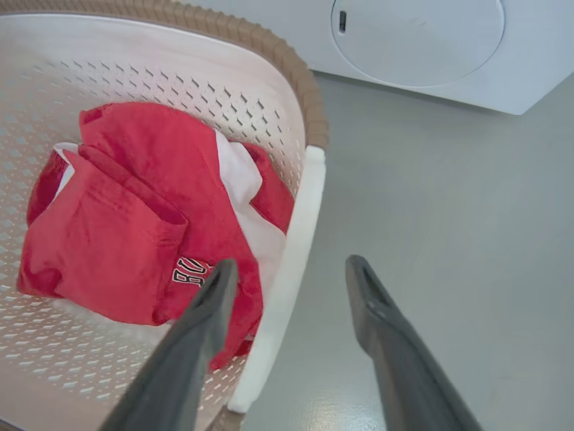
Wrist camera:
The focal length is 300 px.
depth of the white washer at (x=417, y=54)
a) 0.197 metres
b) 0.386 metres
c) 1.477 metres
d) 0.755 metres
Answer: a
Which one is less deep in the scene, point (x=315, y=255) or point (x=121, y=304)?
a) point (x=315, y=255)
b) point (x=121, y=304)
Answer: b
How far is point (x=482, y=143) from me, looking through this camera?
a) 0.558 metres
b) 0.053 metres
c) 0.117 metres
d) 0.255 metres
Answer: d
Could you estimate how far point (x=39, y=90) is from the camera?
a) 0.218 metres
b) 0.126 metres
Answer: a
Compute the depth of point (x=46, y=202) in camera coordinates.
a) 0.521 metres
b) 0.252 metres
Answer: b
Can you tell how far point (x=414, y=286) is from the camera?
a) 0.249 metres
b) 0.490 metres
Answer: a
